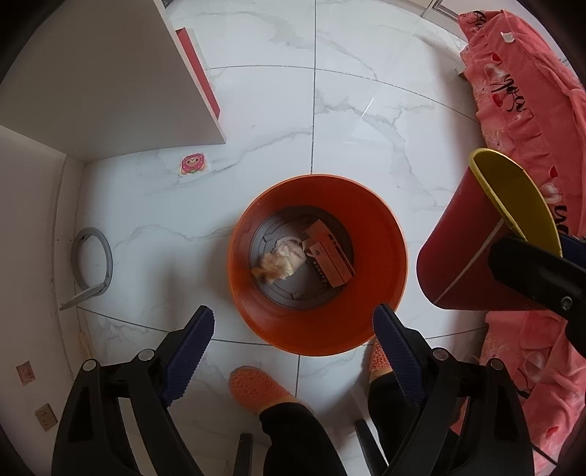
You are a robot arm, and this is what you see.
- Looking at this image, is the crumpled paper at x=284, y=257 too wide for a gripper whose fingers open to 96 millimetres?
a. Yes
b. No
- b
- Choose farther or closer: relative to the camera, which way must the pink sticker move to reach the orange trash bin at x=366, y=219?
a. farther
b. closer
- b
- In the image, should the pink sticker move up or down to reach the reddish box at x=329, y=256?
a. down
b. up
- a
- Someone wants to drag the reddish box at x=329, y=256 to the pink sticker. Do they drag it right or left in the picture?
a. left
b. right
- a
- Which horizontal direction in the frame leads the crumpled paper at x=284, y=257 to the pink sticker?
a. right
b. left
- b
